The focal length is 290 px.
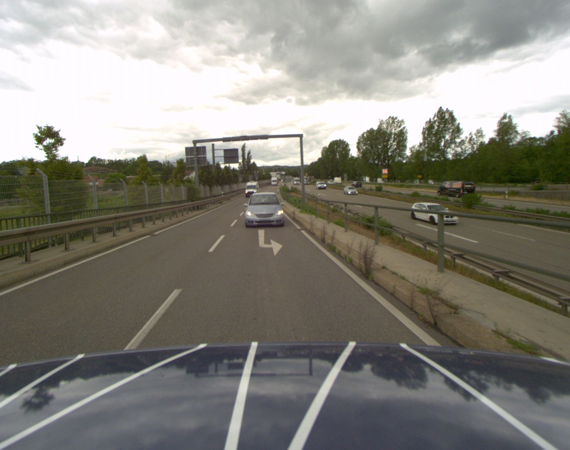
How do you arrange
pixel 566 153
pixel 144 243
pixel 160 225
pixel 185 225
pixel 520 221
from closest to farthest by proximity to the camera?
pixel 144 243 < pixel 160 225 < pixel 185 225 < pixel 520 221 < pixel 566 153

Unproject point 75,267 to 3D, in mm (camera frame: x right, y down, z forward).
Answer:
(-5215, 1054, 6763)

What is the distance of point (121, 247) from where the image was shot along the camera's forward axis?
30.3ft

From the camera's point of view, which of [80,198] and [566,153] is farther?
[566,153]

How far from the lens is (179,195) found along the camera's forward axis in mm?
21265

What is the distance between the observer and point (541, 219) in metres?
22.2

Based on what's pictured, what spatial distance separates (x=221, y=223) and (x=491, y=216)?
22673mm

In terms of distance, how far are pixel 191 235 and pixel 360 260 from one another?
7.91 m

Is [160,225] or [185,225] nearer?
[160,225]

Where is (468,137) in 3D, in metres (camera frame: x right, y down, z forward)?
(44.29, -21.80, 74.81)

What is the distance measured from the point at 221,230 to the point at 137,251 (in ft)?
15.7

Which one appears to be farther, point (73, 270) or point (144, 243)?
point (144, 243)

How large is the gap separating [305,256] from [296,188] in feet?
176

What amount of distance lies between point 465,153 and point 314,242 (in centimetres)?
7740

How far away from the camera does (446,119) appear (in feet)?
240

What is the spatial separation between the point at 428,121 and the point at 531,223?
6939cm

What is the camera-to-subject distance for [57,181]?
9.62 meters

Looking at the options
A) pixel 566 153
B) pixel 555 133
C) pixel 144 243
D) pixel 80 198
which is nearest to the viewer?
pixel 144 243

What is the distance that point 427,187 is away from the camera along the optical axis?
62.7 m

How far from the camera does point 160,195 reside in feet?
60.5

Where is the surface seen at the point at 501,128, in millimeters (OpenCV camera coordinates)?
(41261, -18832, 59489)

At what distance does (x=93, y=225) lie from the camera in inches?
331

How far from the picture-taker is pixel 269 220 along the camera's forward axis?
13231 millimetres
